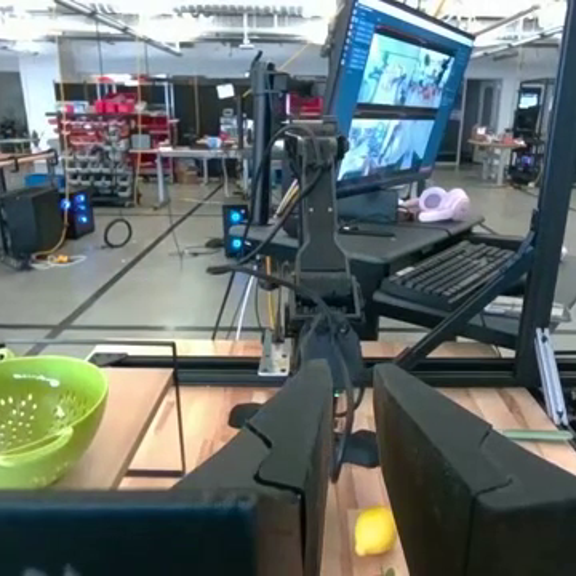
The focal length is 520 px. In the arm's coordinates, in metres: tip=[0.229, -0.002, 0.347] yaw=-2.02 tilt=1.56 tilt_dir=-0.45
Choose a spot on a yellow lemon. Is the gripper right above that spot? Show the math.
Yellow lemon: at (373, 528)
Spot straight below the gripper: below the picture
Gap right in the picture ≈ 0.051 m
Gap up in the picture ≈ 0.254 m
Picture right, in the arm's axes = (cos(yaw), sin(yaw)) = (cos(-2.02), sin(-2.02)) = (-0.434, -0.901)
Picture up, in the arm's axes = (-sin(yaw), cos(yaw)) = (0.901, -0.434)
Move = gap right × picture right + gap up × picture up = 0.051 × (-0.434, -0.901) + 0.254 × (0.901, -0.434) = (0.207, -0.156) m
Goal = tip + move = (0.229, -0.002) + (0.207, -0.156) = (0.436, -0.158) m
Length of the move = √(0.207² + (-0.156)²) = 0.259 m
Lined up (within 0.02 m)? 0.259 ≥ 0.02, so no
